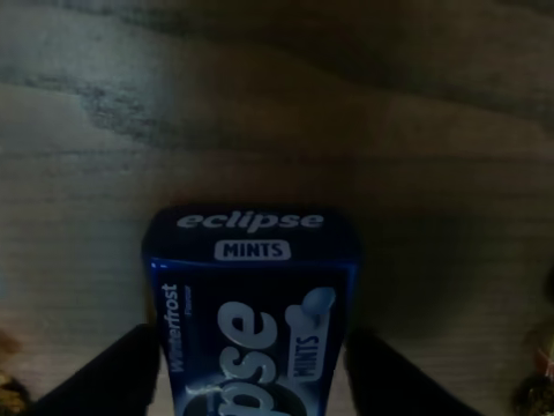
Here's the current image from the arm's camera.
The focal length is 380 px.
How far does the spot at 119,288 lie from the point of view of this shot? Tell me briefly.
It's 9.1 centimeters away.

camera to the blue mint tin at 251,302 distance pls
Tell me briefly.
7.1 centimeters, roughly.

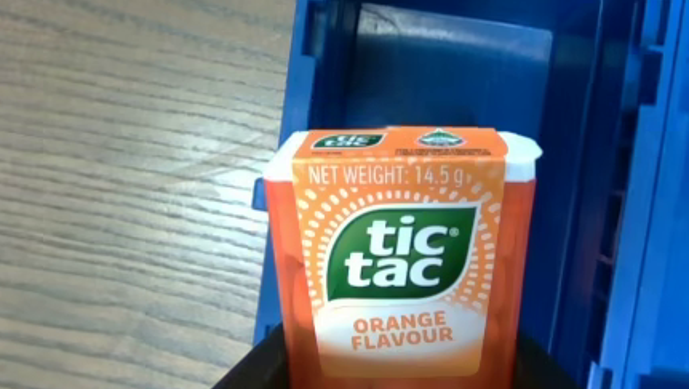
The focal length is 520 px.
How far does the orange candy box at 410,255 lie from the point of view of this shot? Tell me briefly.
It's 7.3 centimeters away.

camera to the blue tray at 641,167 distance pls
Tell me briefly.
12.5 centimeters, roughly.

